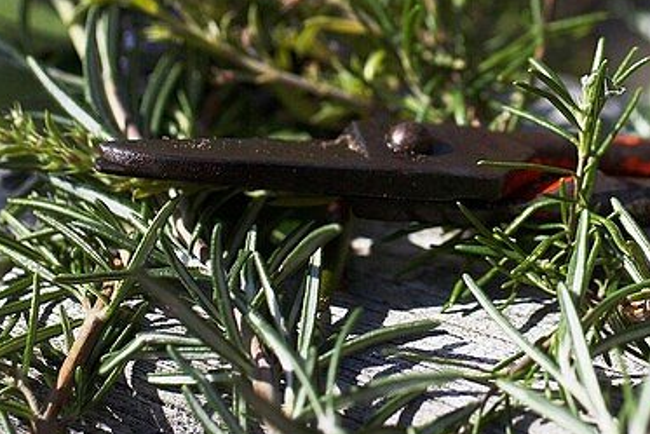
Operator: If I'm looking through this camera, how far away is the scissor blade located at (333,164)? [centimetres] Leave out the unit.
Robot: 51.6
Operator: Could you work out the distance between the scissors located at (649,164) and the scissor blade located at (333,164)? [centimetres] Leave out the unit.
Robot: 6.5
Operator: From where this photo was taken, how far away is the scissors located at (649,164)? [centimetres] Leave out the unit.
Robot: 54.2
